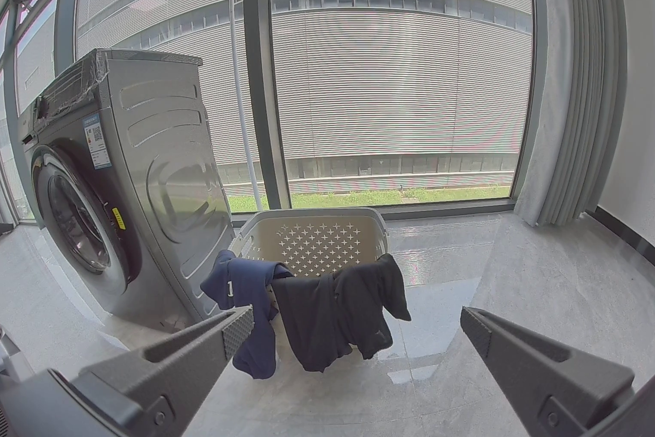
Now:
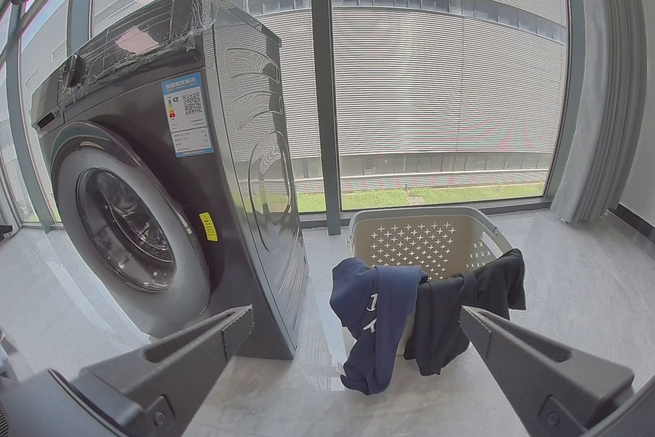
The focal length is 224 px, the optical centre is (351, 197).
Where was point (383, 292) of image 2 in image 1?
[235, 280]
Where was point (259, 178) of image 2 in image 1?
[160, 183]
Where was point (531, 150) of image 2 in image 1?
[491, 149]
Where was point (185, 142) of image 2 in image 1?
[97, 159]
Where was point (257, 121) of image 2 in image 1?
[158, 137]
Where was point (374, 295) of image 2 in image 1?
[229, 283]
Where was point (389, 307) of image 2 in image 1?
[241, 295]
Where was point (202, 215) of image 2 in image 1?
[114, 210]
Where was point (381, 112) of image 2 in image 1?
[321, 116]
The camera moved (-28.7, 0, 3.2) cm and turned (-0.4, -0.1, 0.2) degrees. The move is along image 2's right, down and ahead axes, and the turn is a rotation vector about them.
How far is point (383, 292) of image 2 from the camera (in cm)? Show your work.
Same point in image 1: (235, 280)
Lens distortion: too large to triangulate
Depth ~ 37.3 cm
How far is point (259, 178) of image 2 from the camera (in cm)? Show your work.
Same point in image 1: (160, 183)
Lens distortion: too large to triangulate
Depth ~ 41.8 cm
